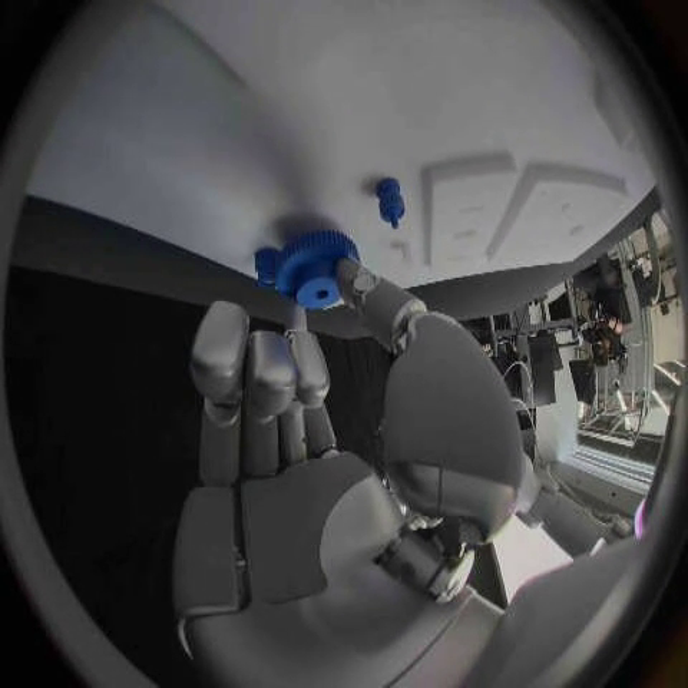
Prompt: how about the point at (198, 242), is it farther than 5cm from the camera
(yes/no)
Response: yes

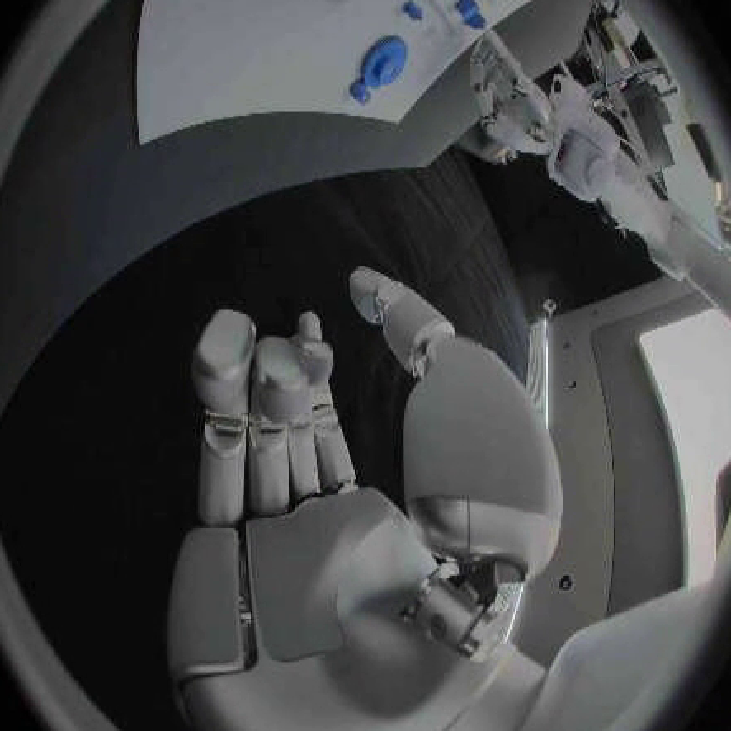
Prompt: how about the point at (253, 144), is it farther than 30cm from the camera
(yes/no)
Response: no

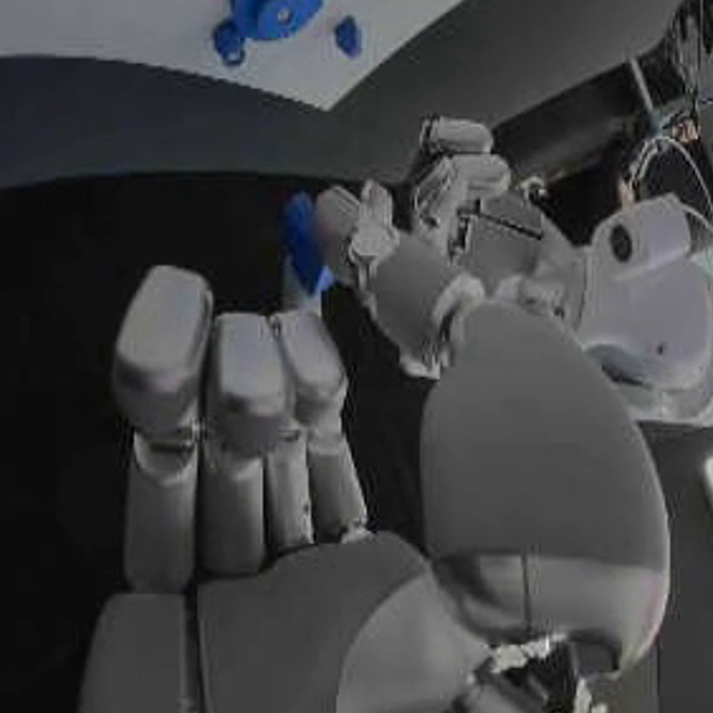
Prompt: how about the point at (519, 56), is it farther than 20cm from the camera
(yes/no)
Response: yes

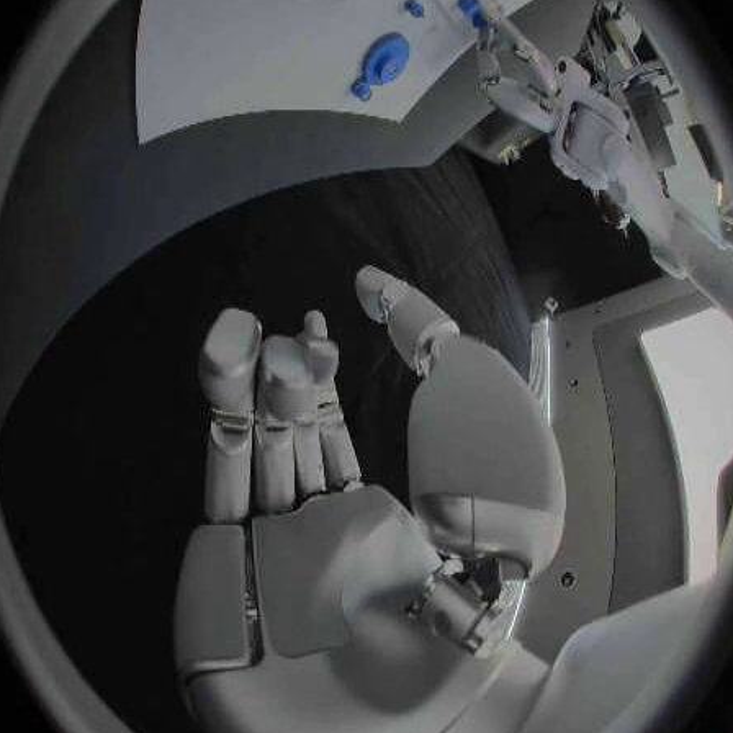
Prompt: how about the point at (378, 138), is it farther than 80cm from the camera
(yes/no)
Response: no

